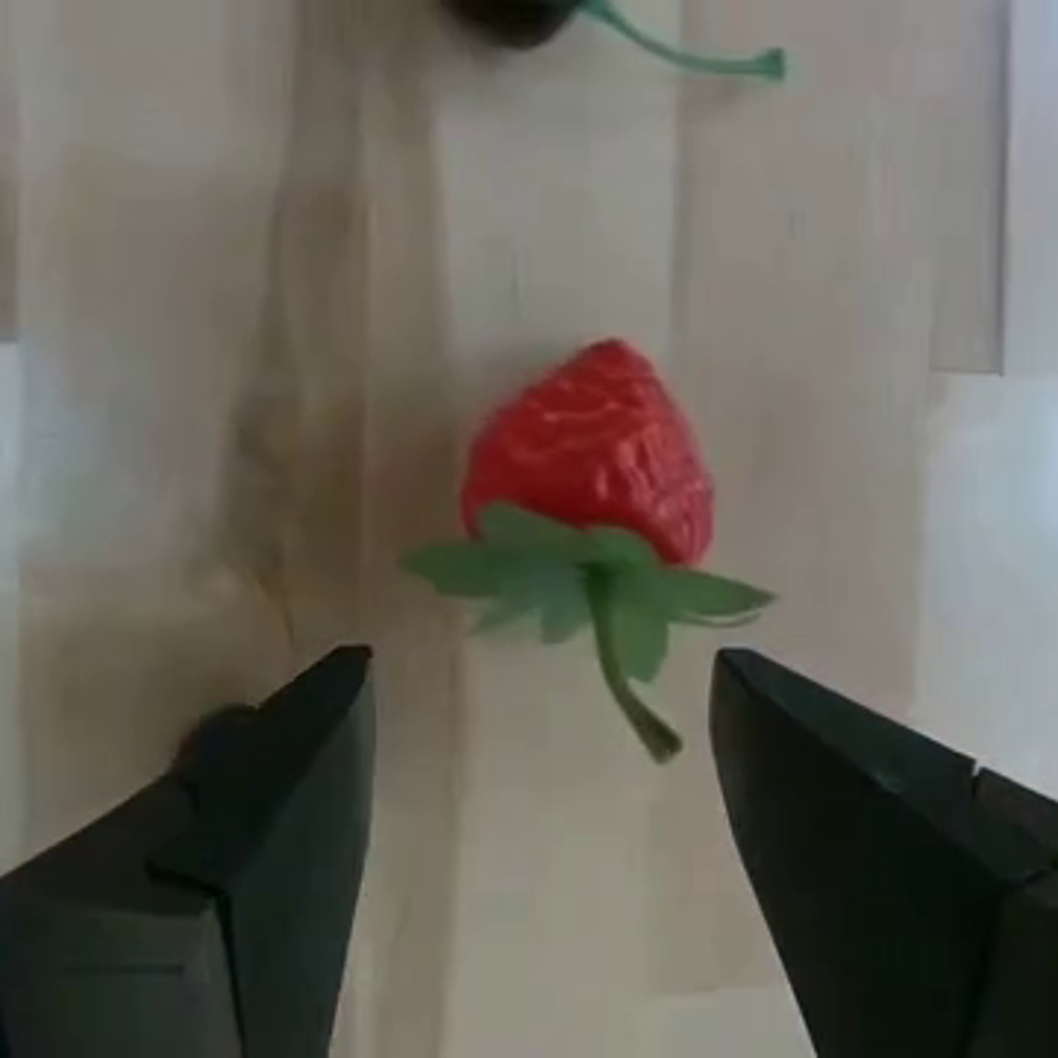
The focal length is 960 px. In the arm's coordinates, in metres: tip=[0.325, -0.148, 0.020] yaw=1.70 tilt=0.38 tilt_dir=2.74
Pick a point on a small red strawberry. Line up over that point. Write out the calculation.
Small red strawberry: pixel (592, 456)
Spot straight below the gripper: (507, 649)
Offset right in the image ≈ 0.004 m
Offset up in the image ≈ 0.027 m
Image right, in the arm's axes = (cos(yaw), sin(yaw)) = (cos(1.70), sin(1.70)) = (-0.129, 0.992)
Image up, in the arm's axes = (-sin(yaw), cos(yaw)) = (-0.992, -0.129)
Move = offset right × image right + offset up × image up = 0.004 × (-0.129, 0.992) + 0.027 × (-0.992, -0.129) = (-0.027, 0.000) m
Goal = tip + move = (0.325, -0.148) + (-0.027, 0.000) = (0.298, -0.148) m
Distance to move = √((-0.027)² + 0.000²) = 0.027 m
Lined up before moving (within 0.02 m)? 0.027 ≥ 0.02, so no
